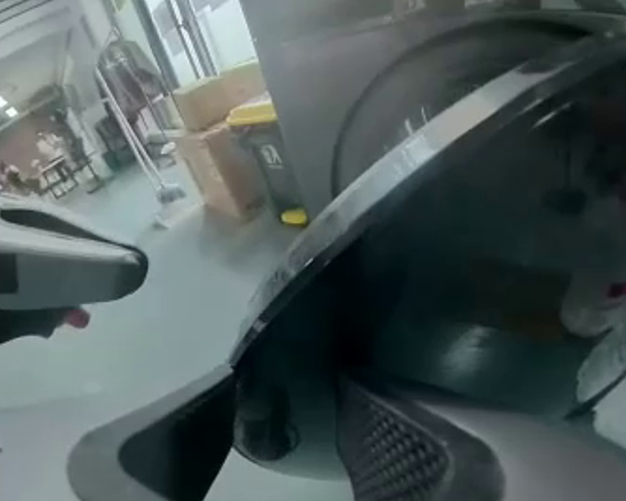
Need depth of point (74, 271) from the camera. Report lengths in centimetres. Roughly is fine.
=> 10cm
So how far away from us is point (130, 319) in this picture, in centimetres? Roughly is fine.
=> 107cm
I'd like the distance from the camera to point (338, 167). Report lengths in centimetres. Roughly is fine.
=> 40cm
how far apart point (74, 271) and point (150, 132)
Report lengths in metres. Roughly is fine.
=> 4.02m
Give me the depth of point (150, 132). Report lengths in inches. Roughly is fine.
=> 126in
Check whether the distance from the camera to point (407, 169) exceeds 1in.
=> yes
